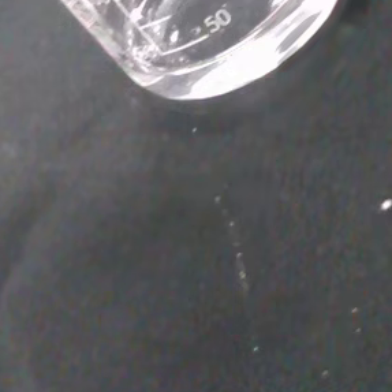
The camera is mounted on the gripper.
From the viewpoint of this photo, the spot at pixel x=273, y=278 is 0.153 m away.
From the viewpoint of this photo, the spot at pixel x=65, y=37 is 0.249 m away.
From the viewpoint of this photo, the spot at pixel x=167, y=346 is 0.158 m away.
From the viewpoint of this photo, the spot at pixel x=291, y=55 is 0.187 m away.
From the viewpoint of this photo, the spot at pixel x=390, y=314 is 0.136 m away.
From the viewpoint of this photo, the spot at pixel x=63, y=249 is 0.191 m away.
